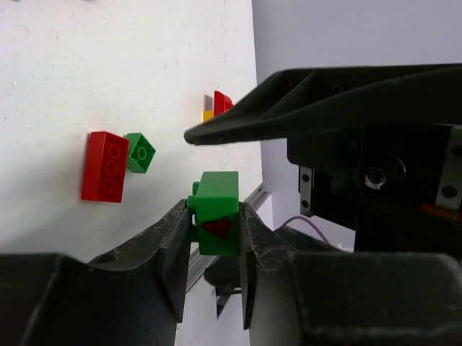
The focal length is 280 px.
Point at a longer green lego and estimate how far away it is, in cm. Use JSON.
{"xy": [214, 201], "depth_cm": 12.9}
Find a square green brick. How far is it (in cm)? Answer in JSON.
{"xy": [141, 151], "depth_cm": 30.8}
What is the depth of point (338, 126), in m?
0.121
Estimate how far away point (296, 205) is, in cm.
83.7
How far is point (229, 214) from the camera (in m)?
0.131
